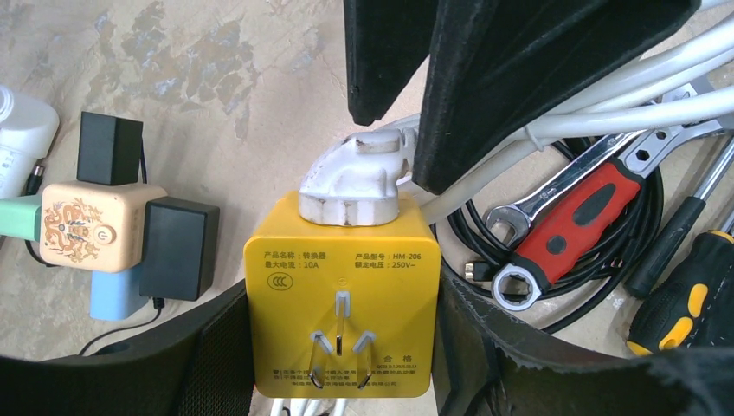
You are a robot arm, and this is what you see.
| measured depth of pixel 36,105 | 32.3 cm |
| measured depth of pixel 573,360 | 6.5 cm |
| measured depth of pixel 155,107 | 33.9 cm |
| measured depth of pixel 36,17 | 36.8 cm |
